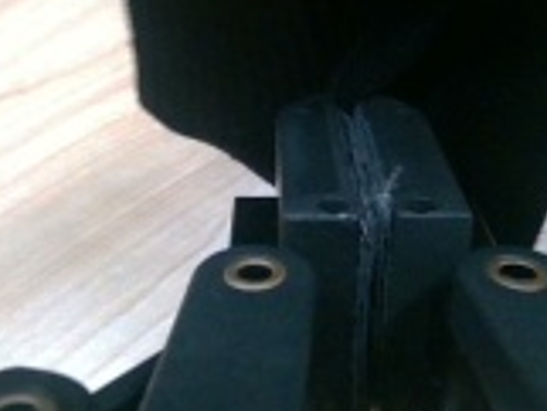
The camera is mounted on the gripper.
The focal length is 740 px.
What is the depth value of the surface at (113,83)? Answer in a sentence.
The surface at (113,83) is at a depth of 245 millimetres.
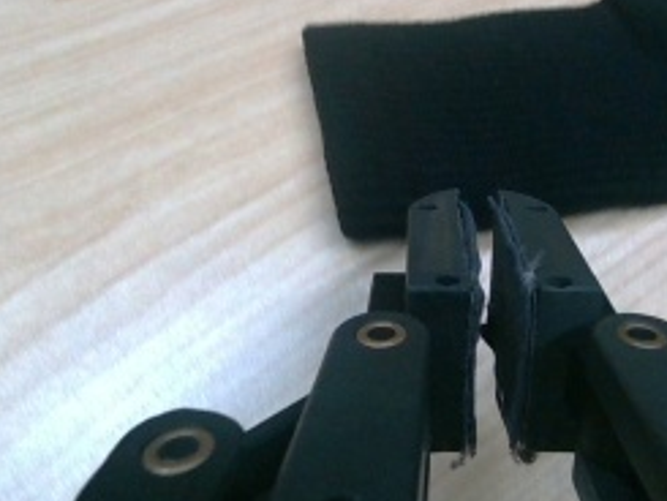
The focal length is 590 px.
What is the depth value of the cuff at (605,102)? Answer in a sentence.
The cuff at (605,102) is at a depth of 151 millimetres.
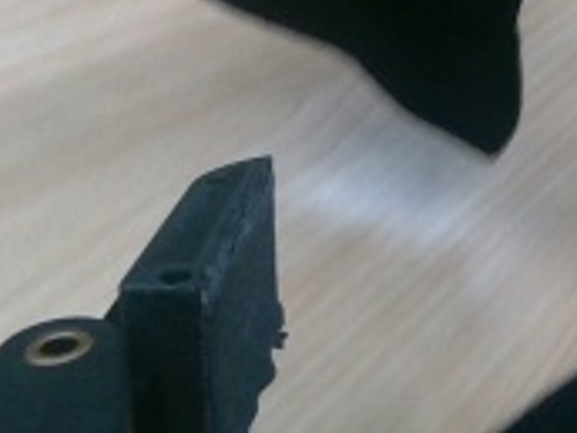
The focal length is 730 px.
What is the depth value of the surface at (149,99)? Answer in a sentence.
The surface at (149,99) is at a depth of 239 millimetres.
